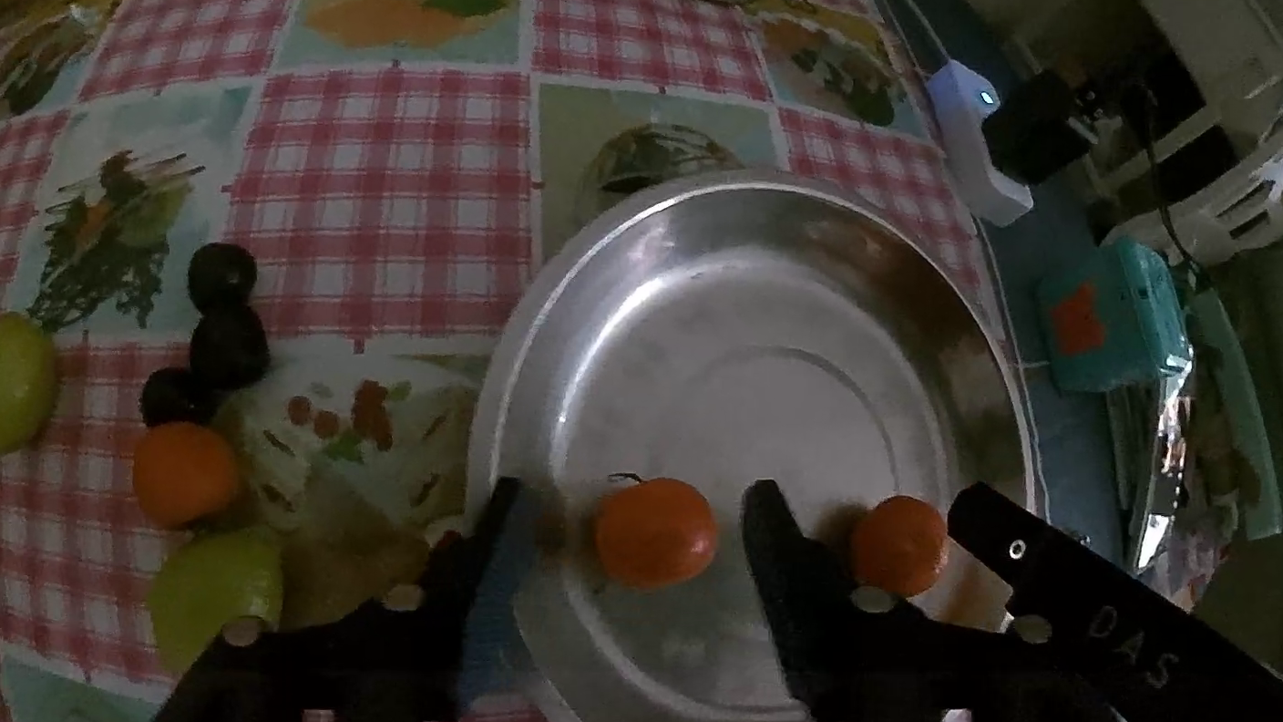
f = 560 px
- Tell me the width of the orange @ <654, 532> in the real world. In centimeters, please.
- ~3.7 cm
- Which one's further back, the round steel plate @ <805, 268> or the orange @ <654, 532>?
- The round steel plate
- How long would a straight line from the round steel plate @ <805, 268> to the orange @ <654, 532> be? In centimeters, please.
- ~13.2 cm
